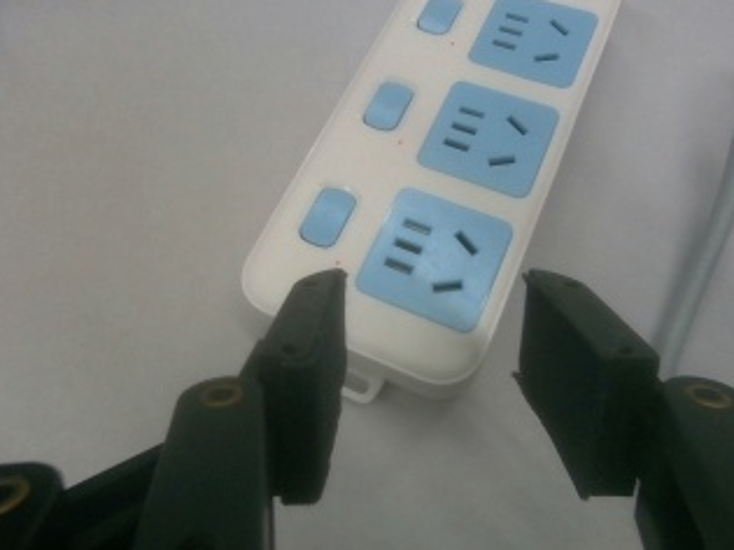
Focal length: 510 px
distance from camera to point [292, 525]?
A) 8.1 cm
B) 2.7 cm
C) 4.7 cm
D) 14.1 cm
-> D) 14.1 cm
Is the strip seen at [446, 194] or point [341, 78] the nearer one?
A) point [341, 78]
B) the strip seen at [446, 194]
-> B) the strip seen at [446, 194]
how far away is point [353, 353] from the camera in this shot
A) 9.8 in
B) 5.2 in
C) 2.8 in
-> B) 5.2 in
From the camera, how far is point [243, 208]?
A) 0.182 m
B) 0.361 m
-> A) 0.182 m
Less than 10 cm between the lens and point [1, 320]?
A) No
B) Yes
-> A) No
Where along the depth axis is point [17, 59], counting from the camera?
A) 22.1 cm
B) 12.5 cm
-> A) 22.1 cm
